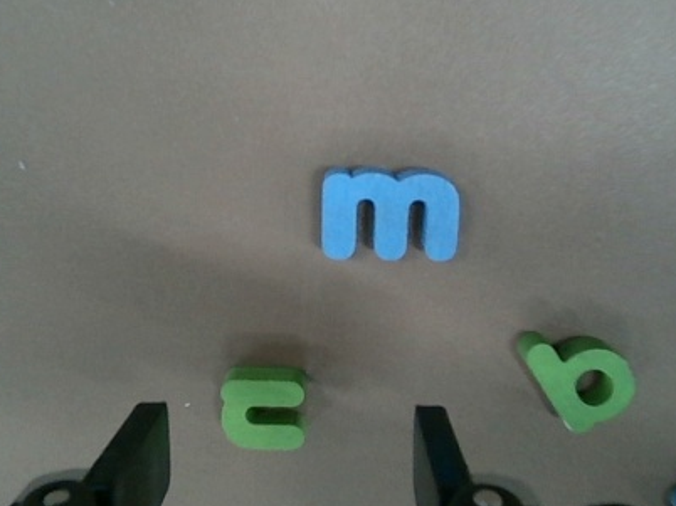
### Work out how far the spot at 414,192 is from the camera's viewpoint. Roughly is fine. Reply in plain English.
Around 171mm.

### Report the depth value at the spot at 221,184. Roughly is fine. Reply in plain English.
Somewhere near 178mm.

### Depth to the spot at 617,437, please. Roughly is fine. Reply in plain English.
Looks like 203mm.

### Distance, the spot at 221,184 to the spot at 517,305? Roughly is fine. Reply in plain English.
Roughly 91mm in a straight line.

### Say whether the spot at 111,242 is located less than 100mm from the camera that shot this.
no

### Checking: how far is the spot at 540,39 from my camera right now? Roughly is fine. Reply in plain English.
Around 166mm.

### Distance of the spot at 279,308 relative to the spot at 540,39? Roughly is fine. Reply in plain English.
Just about 102mm.

